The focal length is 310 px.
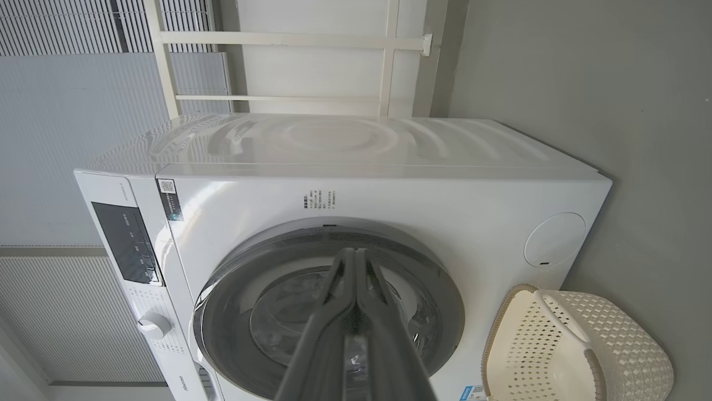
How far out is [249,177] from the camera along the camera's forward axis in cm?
38.7

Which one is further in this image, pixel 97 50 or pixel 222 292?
pixel 97 50

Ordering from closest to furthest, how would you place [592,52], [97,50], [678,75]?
[678,75], [592,52], [97,50]

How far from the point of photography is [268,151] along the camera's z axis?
45.5cm

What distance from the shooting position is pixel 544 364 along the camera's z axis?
22.14 inches

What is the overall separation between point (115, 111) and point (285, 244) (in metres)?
0.987

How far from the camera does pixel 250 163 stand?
1.369 ft

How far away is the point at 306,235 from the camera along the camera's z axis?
1.264 ft

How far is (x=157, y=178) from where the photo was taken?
0.368 meters

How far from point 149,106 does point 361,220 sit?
3.113 feet

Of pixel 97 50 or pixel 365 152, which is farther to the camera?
pixel 97 50

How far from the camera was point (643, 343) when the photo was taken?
1.168 ft

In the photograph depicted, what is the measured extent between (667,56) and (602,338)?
0.367 m

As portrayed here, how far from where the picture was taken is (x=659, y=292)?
1.253 feet

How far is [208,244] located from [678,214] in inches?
24.15

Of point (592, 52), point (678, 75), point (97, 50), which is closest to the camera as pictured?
point (678, 75)

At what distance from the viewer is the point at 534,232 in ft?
1.502

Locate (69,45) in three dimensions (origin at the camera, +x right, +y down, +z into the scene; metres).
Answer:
(-0.889, -0.483, 0.873)

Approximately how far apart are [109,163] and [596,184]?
2.220 ft

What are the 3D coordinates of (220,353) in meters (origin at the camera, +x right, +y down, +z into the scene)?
(-0.218, 0.246, 0.470)

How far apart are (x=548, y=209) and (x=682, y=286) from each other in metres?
0.174

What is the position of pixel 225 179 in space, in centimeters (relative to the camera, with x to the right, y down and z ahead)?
(-16.6, -2.7, 38.0)

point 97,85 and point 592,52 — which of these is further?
point 97,85
